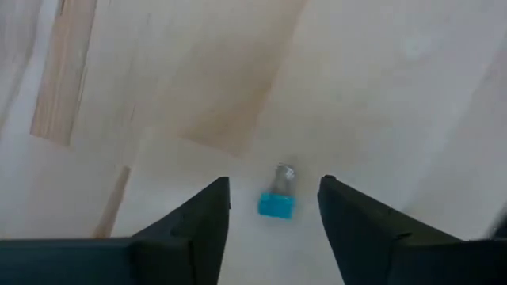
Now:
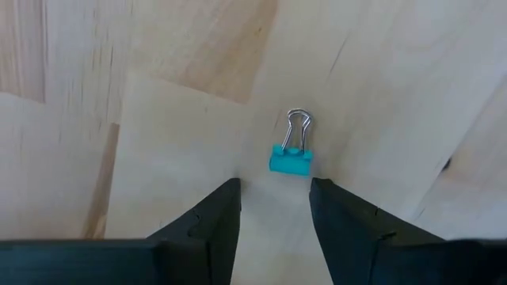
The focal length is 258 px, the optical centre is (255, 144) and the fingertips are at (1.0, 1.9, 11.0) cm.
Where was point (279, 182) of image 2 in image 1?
[265, 224]
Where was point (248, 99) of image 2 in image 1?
[242, 153]
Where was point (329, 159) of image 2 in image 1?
[308, 206]
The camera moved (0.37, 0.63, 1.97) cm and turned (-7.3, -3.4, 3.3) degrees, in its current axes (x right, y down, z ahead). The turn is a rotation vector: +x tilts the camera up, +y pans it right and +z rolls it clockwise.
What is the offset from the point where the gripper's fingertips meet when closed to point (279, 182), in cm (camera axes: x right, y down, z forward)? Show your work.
In image 1: (265, 224)
Lens distortion: small
Corrected for the turn = (265, 224) rotated by (7.3, 3.4, -3.3) degrees = (283, 188)
Disparity in y = 188 - 182 = 6 px, too small to triangulate
Depth by eye ~ 10.8 cm
Right of the camera = (x - centre x) * depth / focal length = (279 - 255) * 10.8 / 258 = 1.0 cm
Down from the camera = (y - centre y) * depth / focal length = (182 - 144) * 10.8 / 258 = 1.6 cm
From the fingertips = (right, down, depth) - fingertips = (1.0, 1.6, 10.8) - (1.0, 1.9, 11.0) = (0.0, -0.3, -0.2) cm
Between the fingers? yes
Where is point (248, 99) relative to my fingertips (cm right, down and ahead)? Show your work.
In image 1: (242, 153)
Lens distortion: small
Corrected for the turn = (242, 153) rotated by (7.3, 3.4, -3.3) degrees = (257, 120)
Disparity in y = 120 - 99 = 21 px
Pixels from centre = 120 - 144 = -24 px
Depth = (focal length * move down - pixels from centre * move ahead) / disparity = (258 * 0.63 - (-24) * 1.97) / 21 = (162.54 - (-47.28)) / 21 = 209.82 / 21 = 10.0 cm
Right of the camera = (x - centre x) * depth / focal length = (248 - 255) * 10.0 / 258 = -0.3 cm
Down from the camera = (y - centre y) * depth / focal length = (99 - 144) * 10.0 / 258 = -1.7 cm
From the fingertips = (right, down, depth) - fingertips = (-0.3, -1.7, 10.0) - (1.0, 1.9, 11.0) = (-1.3, -3.6, -1.0) cm
Between the fingers? no
